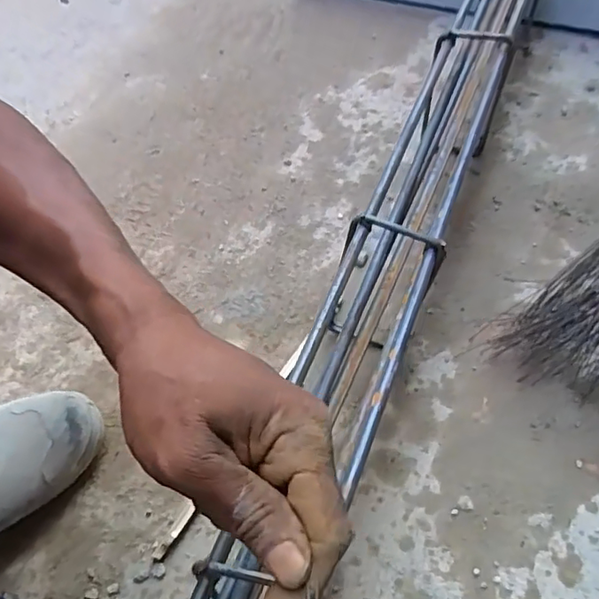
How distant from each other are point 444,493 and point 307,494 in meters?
0.284

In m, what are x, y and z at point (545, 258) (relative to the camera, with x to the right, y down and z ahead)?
(0.248, -0.040, 0.575)

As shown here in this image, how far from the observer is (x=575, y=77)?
746 mm

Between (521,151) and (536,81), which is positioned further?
(536,81)

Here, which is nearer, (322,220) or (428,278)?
(428,278)

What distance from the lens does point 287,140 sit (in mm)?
727

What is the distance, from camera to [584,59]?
0.765 m

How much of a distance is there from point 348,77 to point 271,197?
0.220 meters

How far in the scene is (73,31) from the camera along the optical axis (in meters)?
0.938

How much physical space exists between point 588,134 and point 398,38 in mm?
306

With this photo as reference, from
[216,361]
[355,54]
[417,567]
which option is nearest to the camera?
[216,361]

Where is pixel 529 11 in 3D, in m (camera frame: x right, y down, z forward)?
(0.313, -0.385, 0.807)

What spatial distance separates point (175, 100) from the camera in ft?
2.563

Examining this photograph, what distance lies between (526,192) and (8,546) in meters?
0.594

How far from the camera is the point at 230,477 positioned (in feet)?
0.632

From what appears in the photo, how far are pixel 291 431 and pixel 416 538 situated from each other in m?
0.276

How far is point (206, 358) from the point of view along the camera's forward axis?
21.1cm

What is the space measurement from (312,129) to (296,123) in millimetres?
24

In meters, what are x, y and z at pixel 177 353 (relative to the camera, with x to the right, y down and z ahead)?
(-0.044, 0.021, 0.211)

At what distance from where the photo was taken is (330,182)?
0.671 m

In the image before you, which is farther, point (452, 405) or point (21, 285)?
point (21, 285)

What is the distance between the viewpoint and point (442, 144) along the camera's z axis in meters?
0.548

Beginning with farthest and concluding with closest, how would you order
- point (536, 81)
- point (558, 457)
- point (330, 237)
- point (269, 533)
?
1. point (536, 81)
2. point (330, 237)
3. point (558, 457)
4. point (269, 533)
